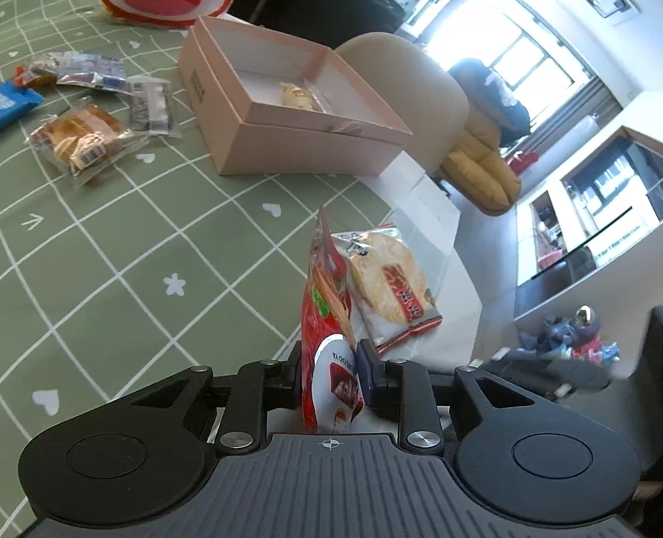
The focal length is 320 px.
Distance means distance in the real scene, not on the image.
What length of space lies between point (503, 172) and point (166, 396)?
2.238 m

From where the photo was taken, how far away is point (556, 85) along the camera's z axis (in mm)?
3094

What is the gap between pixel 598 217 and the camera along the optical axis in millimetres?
2448

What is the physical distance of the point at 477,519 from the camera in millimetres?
36

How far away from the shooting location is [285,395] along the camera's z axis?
3.67 inches

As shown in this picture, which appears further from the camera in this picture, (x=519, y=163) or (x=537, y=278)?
(x=519, y=163)

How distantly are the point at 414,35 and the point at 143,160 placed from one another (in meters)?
2.261

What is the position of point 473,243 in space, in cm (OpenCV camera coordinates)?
(112.8, -20.0, 234.8)

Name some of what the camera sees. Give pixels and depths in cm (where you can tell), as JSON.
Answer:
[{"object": "rice cracker pack", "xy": [388, 283], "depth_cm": 24.2}, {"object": "red snack bag", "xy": [326, 322], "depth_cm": 12.9}, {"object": "open pink box", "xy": [285, 105]}]

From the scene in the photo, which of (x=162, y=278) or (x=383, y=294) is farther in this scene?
(x=383, y=294)

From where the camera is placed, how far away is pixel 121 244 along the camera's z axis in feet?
0.521

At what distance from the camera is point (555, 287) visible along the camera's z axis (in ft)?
6.606

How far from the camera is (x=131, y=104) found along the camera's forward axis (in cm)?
21.1

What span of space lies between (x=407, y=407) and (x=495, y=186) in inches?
79.97

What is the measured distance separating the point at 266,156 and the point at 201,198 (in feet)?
0.208

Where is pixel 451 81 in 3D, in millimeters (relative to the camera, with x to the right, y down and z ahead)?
(295, -462, 642)

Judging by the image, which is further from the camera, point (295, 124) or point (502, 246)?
point (502, 246)

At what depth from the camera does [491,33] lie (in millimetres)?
3021
